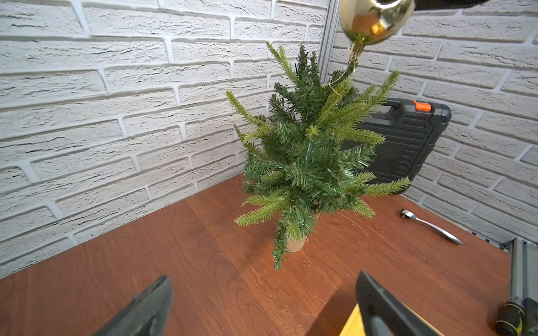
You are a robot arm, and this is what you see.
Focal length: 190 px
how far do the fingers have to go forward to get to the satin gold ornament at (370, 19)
139 mm.
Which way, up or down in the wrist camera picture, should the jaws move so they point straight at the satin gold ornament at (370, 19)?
Up.
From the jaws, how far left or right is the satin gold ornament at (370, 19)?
Right: 91 mm.
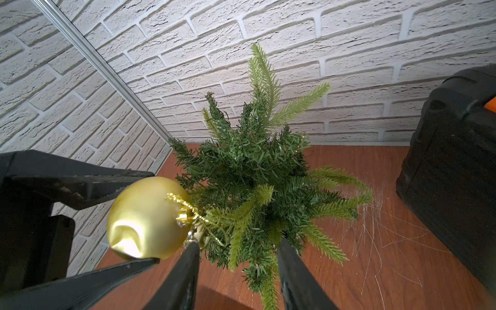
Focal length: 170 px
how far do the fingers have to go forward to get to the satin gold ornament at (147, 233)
11 mm.
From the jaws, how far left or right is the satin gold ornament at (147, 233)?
Left: 57 mm.
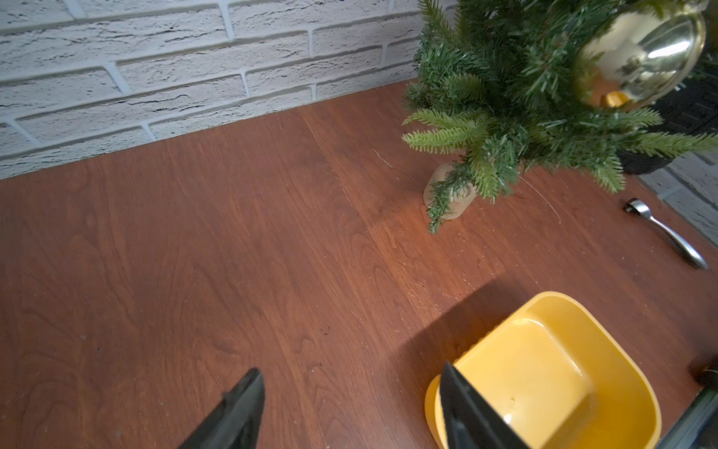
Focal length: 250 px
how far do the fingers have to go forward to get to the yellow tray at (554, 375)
158 mm.
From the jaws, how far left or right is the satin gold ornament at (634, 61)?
Right: 166 mm.
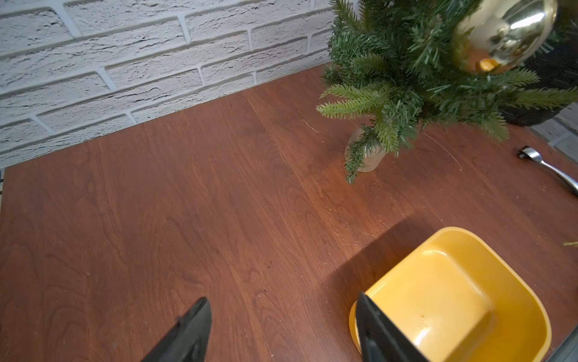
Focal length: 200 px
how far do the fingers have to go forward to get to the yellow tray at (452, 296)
156 mm.
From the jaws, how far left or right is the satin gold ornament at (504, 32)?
Right: 158 mm.
